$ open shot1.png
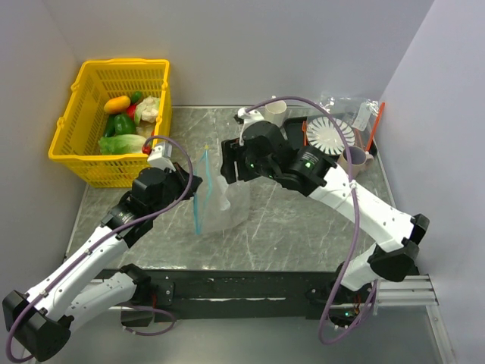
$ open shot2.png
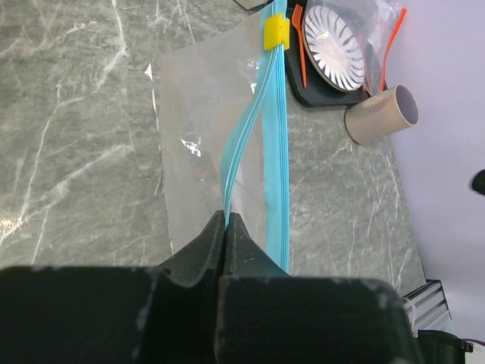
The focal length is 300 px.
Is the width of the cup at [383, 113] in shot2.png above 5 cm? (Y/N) Y
